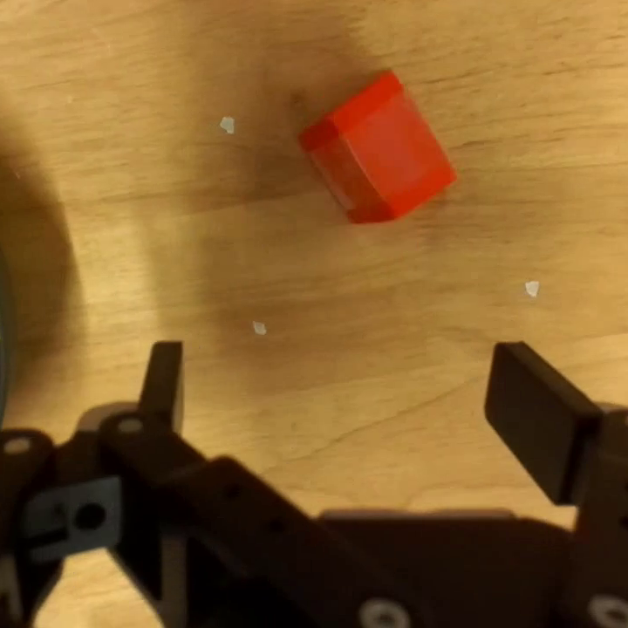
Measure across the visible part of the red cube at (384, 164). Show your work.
True size ≈ 4.0 cm
Endpoints: (343, 102), (414, 209)
Apparent size = sqrt((414 - 343)^2 + (209 - 102)^2) = 128 px
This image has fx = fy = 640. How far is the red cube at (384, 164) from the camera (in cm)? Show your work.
Distance from the camera = focal length * true size / apparent size = 640 * 4.0 / 128 = 20.0 cm
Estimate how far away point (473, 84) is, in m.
0.226
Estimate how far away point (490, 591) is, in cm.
8.2
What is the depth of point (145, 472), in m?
0.103
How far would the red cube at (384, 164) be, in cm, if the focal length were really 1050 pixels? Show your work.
Distance from the camera = focal length * true size / apparent size = 1050 * 4.0 / 128 = 32.8 cm
